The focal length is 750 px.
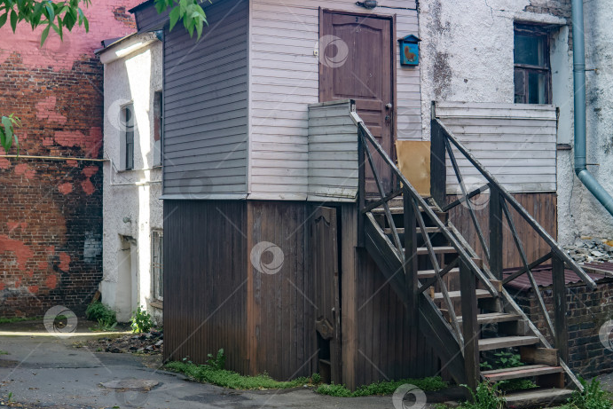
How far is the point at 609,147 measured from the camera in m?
10.7

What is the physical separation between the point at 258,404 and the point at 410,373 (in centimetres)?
209

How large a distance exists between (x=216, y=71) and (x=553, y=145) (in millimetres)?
4694

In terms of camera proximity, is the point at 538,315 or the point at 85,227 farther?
the point at 85,227

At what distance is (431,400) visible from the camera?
8414mm

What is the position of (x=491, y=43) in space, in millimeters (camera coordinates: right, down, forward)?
(2664, -2320, 10794)

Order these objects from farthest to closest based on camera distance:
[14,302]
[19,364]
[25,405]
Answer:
[14,302]
[19,364]
[25,405]

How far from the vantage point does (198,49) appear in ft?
36.3

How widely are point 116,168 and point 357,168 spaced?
8.98 meters

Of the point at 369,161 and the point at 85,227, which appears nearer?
the point at 369,161

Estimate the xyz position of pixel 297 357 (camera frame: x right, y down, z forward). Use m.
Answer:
(-0.12, 2.00, 9.85)

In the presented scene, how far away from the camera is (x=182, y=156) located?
37.9 feet

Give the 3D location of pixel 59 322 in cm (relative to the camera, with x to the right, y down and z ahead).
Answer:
(-543, 260, 1670)

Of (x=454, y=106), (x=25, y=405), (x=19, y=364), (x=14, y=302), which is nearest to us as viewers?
(x=25, y=405)

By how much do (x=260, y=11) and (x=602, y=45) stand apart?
503 cm

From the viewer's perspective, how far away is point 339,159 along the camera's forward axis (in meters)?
9.22

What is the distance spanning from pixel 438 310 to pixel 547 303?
1.99 metres

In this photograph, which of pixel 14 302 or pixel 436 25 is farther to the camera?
pixel 14 302

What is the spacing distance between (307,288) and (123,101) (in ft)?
26.5

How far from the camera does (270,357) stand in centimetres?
975

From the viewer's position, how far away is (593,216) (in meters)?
10.9

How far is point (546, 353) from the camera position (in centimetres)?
752

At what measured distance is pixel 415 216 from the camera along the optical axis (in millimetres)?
8202
